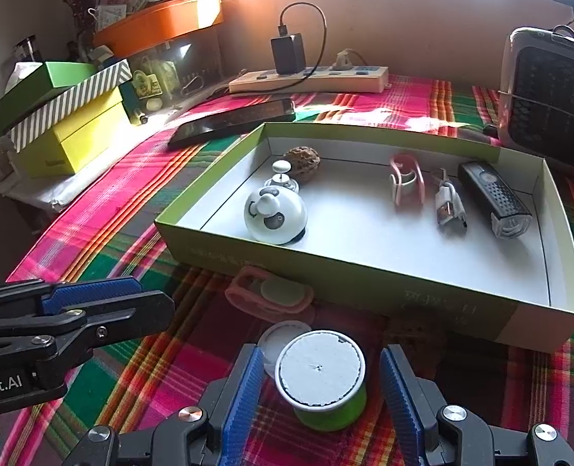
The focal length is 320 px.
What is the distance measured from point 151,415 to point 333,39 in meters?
0.624

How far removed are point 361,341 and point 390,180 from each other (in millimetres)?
137

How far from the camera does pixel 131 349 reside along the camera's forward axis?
0.166 metres

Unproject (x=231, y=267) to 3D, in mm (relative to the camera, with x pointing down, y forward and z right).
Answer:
(19, 183, -33)

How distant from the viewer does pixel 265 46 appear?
59.1cm

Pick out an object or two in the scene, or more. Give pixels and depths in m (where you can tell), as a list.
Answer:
- pink clip (269,295): 0.149 m
- open box (424,277)
- white cap (282,336)

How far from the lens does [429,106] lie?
358 mm

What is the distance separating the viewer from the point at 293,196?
208 mm

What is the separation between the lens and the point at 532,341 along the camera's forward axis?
0.364ft

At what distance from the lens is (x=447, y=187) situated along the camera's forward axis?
19.6 cm

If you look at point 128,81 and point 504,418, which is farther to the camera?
point 128,81

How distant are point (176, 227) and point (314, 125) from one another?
146 millimetres

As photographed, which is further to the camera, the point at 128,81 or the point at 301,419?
the point at 128,81

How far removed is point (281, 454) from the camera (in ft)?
0.363

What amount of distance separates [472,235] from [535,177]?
8.5 centimetres

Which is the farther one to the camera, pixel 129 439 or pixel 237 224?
pixel 237 224

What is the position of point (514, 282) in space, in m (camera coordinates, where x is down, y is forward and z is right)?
(0.025, 0.146, 0.129)

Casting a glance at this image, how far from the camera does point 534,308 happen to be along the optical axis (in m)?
0.099
